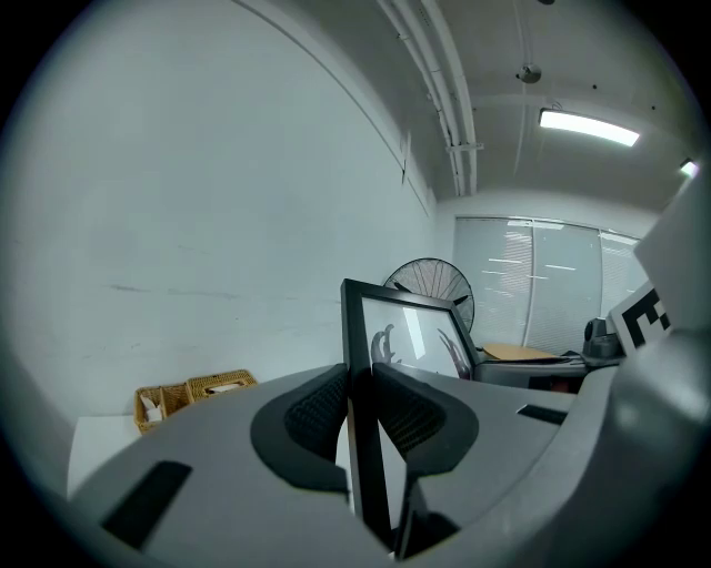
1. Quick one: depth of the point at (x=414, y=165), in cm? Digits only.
138.7
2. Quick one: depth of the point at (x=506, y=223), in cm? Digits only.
171.6
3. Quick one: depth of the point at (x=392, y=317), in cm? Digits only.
14.9
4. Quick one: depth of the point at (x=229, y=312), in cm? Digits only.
37.9
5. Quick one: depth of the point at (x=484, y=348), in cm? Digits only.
132.4
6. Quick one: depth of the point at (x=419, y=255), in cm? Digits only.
163.9
